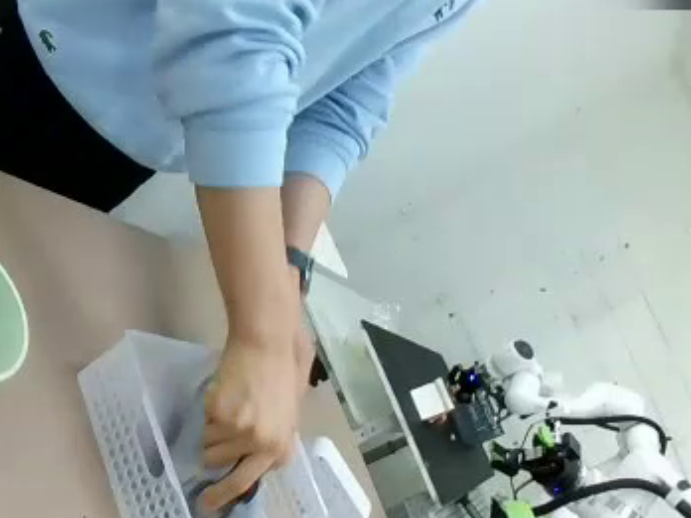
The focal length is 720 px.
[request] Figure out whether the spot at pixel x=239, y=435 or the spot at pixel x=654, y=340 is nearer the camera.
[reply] The spot at pixel x=239, y=435.
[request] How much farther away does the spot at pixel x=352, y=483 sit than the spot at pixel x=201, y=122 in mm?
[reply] 359 mm.
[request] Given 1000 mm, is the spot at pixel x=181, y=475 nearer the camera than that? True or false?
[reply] True.
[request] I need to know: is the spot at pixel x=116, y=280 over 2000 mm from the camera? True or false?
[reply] False.
